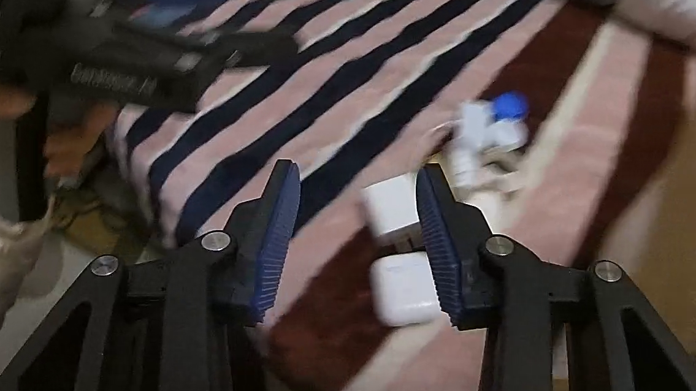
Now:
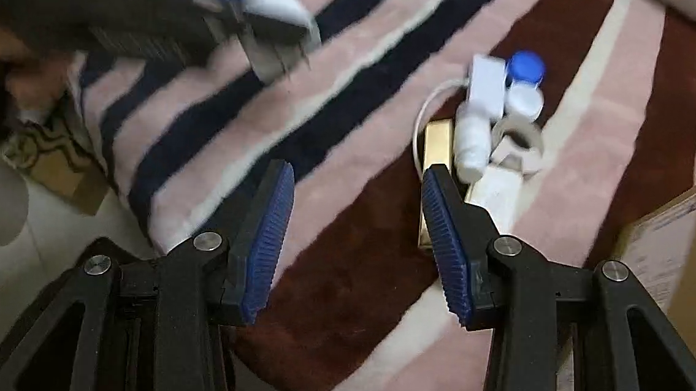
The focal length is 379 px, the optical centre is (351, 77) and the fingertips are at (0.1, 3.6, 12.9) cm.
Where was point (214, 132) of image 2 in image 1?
[249, 177]
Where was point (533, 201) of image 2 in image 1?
[517, 216]
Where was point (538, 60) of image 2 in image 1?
[521, 98]
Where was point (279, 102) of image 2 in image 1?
[300, 150]
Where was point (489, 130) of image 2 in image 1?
[478, 158]
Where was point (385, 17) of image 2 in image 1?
[388, 77]
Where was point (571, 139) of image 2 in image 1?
[551, 160]
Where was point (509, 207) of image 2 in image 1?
[496, 221]
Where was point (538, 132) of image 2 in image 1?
[521, 158]
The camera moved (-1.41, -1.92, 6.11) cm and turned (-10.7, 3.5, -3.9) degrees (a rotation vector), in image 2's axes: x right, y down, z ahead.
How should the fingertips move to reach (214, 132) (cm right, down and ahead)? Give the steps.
Same point in image 1: (249, 177)
Lens distortion: too large to triangulate
Depth ≈ 25.8 cm
Right of the camera ≈ -9.9 cm
Down from the camera ≈ 4.0 cm
From the fingertips = (right, down, depth) − fingertips = (-9.9, 4.0, 25.8) − (0.1, 3.6, 12.9) = (-10.0, 0.4, 12.9) cm
Between the fingers? no
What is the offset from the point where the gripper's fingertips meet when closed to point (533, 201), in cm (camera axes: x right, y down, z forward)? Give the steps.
Same point in image 1: (517, 216)
Lens distortion: large, but it mostly cancels out here
Corrected for the turn = (517, 216) rotated by (10.7, -3.5, 3.9) degrees = (476, 147)
Parallax in x = 476 − 533 = -57 px
Pixels from centre = 476 − 351 = 125 px
Depth = (focal length × move right − pixels from centre × move ahead) / parallax = (379 × (-1.41) − 125 × 6.11) / (-57) = (-534.39 − 763.75) / (-57) = -1298.14 / (-57) = 22.8 cm
Right of the camera ≈ 12.5 cm
Down from the camera ≈ 8.5 cm
From the fingertips = (right, down, depth) − fingertips = (12.5, 8.5, 22.8) − (0.1, 3.6, 12.9) = (12.4, 4.9, 9.9) cm
Between the fingers? no
